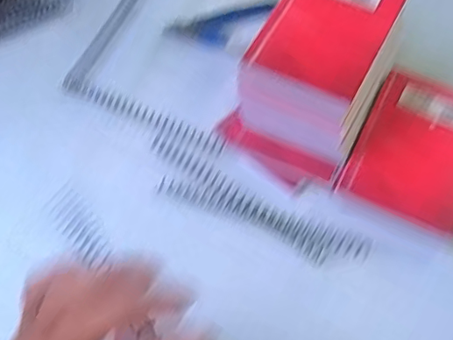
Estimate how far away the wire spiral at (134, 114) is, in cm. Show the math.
Opposite edges: (63, 81), (224, 149)
True size ~ 14.3 cm
Size in pixels = sqrt((224 - 63)**2 + (149 - 81)**2) = 175 px
Focal length ~ 550 px
Depth = focal length * true size / size in pixels = 550 * 14.3 / 175 = 44.9 cm
